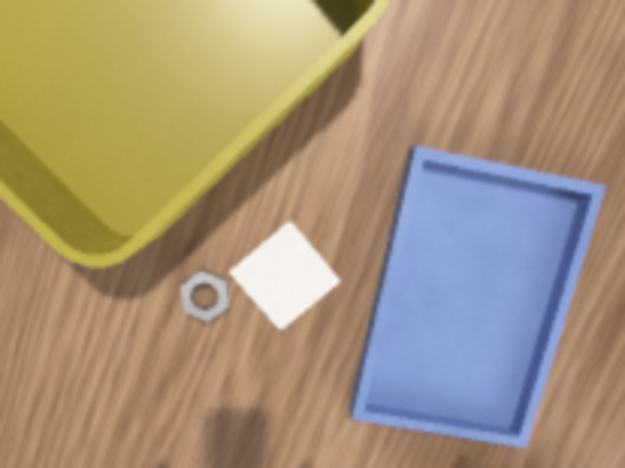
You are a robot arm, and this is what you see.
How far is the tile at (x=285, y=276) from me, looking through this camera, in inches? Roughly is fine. 14
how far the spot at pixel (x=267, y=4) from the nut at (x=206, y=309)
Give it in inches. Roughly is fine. 7
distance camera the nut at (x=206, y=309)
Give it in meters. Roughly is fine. 0.34
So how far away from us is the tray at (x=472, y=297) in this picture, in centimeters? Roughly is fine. 36
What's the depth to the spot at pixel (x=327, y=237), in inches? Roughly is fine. 14
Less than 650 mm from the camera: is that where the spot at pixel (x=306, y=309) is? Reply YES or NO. YES
